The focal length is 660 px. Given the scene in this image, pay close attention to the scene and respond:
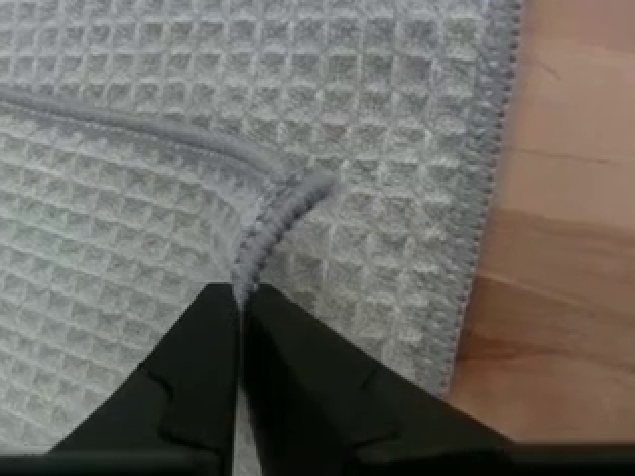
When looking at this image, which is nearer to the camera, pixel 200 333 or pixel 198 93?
pixel 200 333

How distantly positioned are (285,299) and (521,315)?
0.051 metres

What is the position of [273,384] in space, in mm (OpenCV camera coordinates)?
(-6, 19, 86)

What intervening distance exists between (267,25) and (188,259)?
5.2cm

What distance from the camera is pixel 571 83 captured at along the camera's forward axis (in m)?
0.124

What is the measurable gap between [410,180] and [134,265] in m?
0.062

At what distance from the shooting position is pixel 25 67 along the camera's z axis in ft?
0.498

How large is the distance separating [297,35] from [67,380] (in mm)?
93

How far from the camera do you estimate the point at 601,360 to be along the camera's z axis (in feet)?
0.416

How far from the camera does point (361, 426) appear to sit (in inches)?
2.55

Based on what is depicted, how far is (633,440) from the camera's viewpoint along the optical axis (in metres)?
0.126

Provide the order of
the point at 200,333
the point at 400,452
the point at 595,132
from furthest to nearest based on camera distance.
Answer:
the point at 595,132 → the point at 200,333 → the point at 400,452

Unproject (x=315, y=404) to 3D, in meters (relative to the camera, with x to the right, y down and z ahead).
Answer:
(-0.001, 0.017, 0.070)

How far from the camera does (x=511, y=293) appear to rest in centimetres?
13.0

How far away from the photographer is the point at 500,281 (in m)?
0.130

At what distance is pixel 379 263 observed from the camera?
13.0 centimetres

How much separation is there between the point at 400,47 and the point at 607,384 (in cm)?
7.0

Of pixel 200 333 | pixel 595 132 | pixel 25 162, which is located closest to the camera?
pixel 200 333

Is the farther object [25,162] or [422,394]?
[25,162]

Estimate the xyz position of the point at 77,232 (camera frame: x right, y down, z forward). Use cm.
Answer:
(-5.6, -0.1, 14.8)

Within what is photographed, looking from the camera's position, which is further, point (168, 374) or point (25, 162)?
point (25, 162)

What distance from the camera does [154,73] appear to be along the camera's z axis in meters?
0.142

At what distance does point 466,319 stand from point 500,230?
1.8cm
